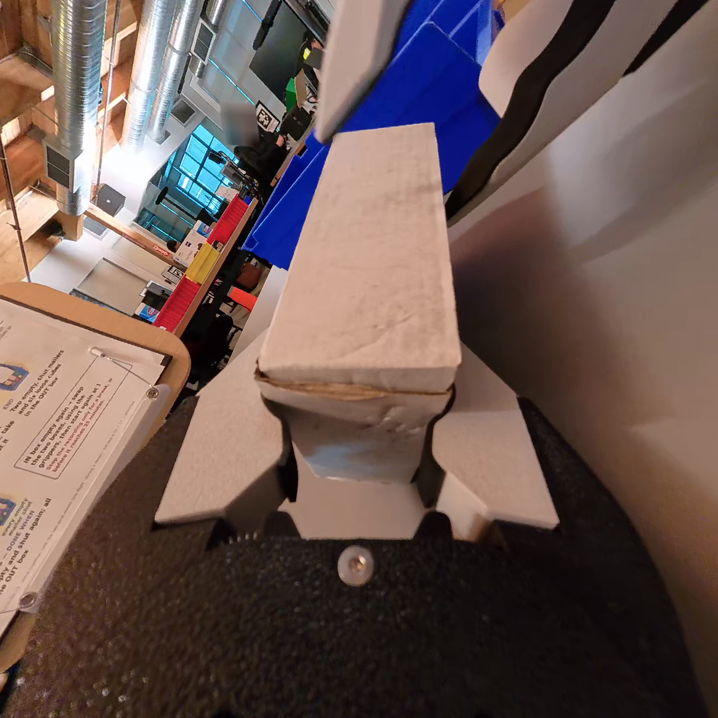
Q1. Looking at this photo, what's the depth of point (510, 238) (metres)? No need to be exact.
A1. 0.19 metres

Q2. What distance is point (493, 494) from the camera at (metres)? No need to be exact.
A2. 0.06 metres

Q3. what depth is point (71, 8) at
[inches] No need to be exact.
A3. 104 inches

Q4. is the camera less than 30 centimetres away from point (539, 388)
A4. Yes

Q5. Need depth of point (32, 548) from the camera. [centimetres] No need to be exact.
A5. 27 centimetres

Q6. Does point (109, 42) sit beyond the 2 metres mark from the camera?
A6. Yes

